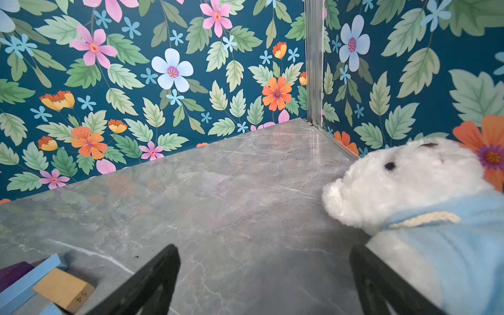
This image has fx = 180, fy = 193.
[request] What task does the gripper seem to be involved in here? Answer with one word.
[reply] Grasping
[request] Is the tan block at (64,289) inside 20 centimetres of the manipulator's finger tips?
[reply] no
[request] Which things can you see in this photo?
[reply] I can see a white stuffed animal in light blue, some tan, blue and purple blocks, a grey marbled surface, flowery walls and two dark gripper fingers.
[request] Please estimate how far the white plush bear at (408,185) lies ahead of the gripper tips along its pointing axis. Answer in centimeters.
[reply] 6.3 centimetres
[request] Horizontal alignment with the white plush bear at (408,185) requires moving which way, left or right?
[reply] right
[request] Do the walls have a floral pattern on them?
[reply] Yes, the walls are covered in colourful flowers and leaves.
